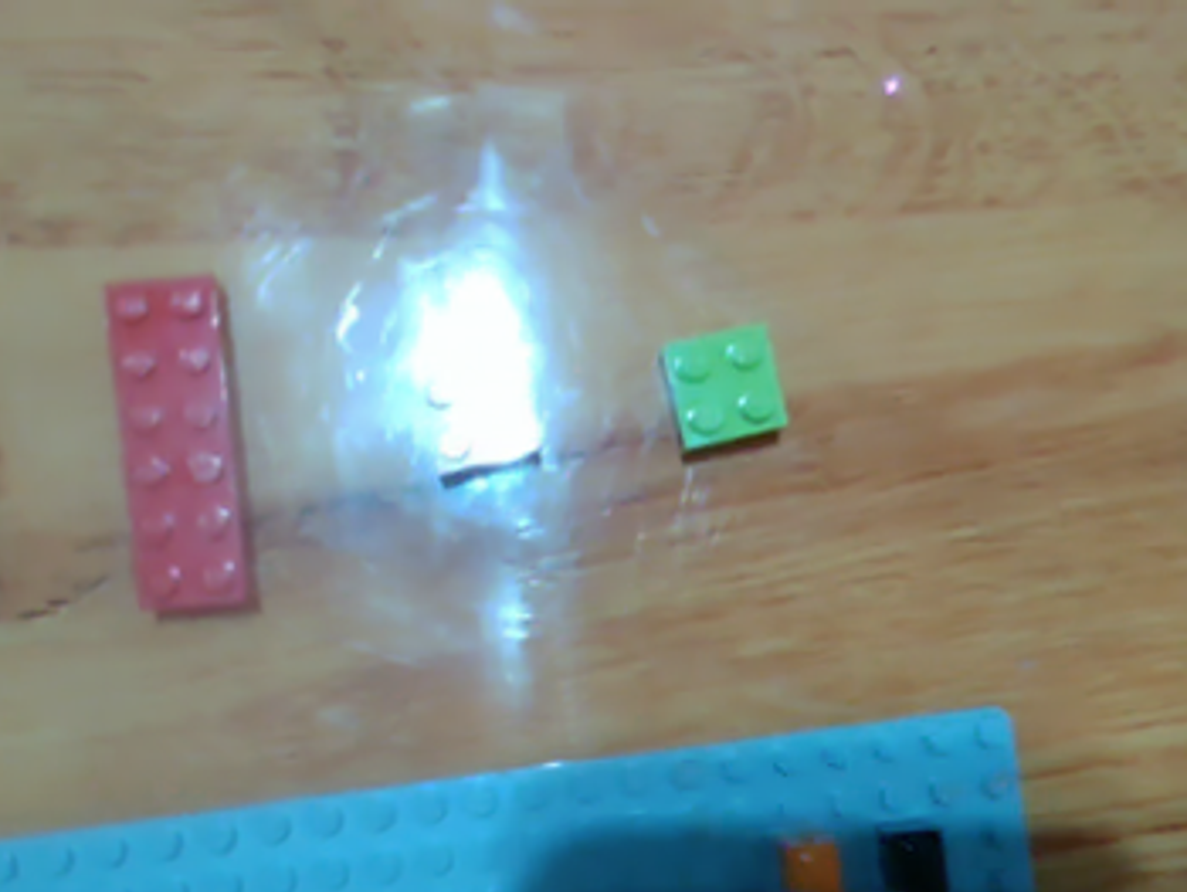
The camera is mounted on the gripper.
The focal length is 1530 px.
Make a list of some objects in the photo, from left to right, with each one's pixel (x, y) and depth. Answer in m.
red lego brick: [167, 340], 0.225 m
green lego brick: [724, 384], 0.231 m

